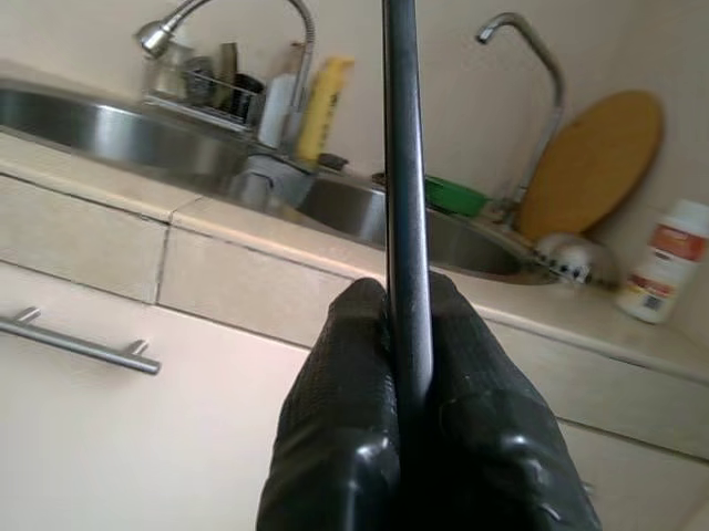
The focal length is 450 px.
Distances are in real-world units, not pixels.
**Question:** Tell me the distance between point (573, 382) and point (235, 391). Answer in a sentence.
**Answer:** Point (235, 391) lies at a distance from point (573, 382) of about 30.2cm.

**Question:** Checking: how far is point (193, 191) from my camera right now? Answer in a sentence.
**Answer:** By my estimate, point (193, 191) is 41.3cm from the camera.

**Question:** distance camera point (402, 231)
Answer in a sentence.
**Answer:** Along the camera's viewing axis, point (402, 231) is 7.0cm out.

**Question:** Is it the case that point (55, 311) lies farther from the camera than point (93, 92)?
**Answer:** no

